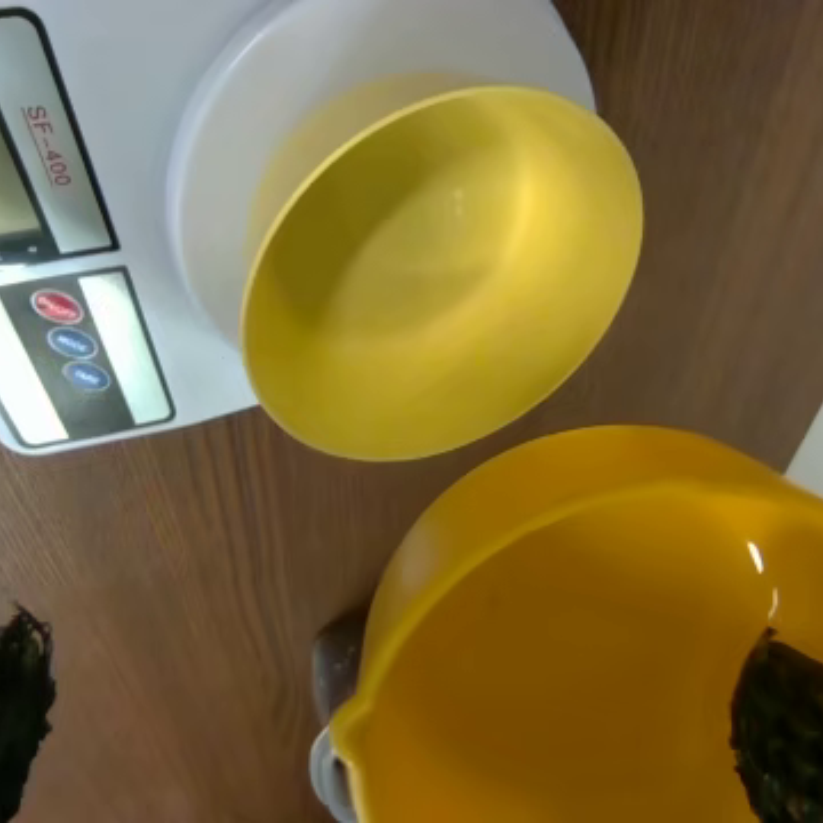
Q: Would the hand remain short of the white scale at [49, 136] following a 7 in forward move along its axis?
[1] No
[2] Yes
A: 1
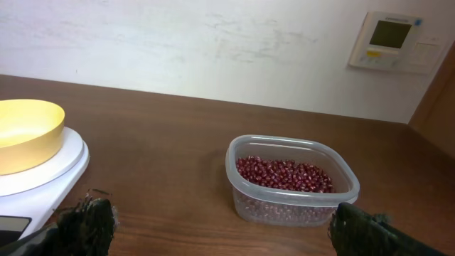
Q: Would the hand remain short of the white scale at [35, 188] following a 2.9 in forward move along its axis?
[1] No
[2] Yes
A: 2
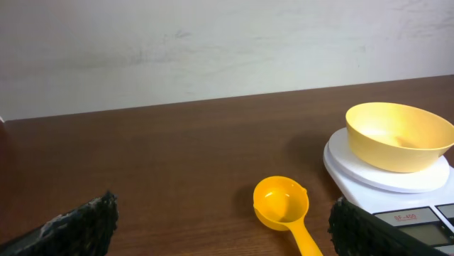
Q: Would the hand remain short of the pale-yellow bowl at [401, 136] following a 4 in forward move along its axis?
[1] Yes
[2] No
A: 1
